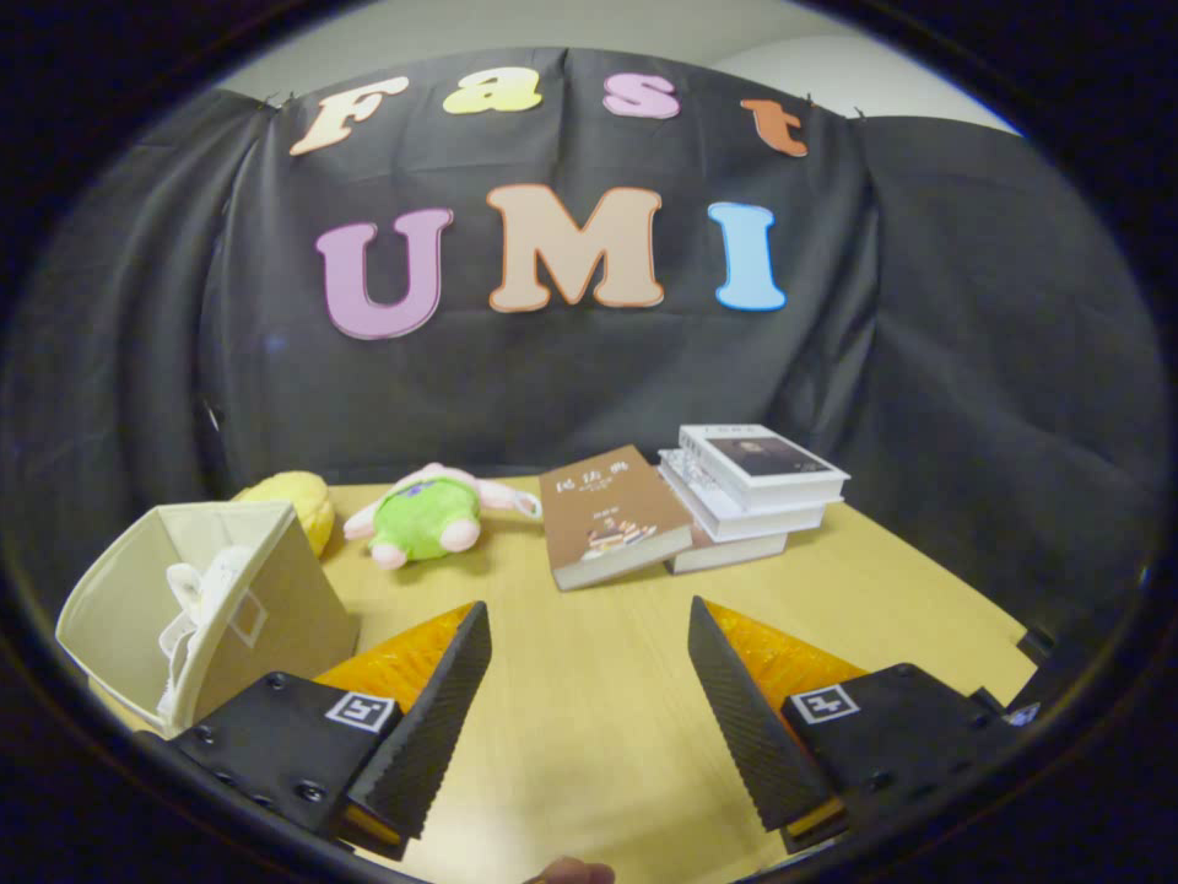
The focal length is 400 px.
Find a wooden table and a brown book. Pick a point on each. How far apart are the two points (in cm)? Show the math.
Wooden table: pixel (584, 688), depth ≈ 29.7 cm
Brown book: pixel (611, 517), depth ≈ 49.0 cm
Gap across the image ≈ 14.9 cm
Depth gap = 49.0 − 29.7 = 19.3 cm
Total distance = √(gap across the image² + depth gap²) = √(14.9² + 19.3²) = 24.4 cm
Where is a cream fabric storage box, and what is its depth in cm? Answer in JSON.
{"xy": [271, 613], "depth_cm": 18.9}
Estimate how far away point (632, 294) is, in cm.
79.8
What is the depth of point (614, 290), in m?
0.788
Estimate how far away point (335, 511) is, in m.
0.573
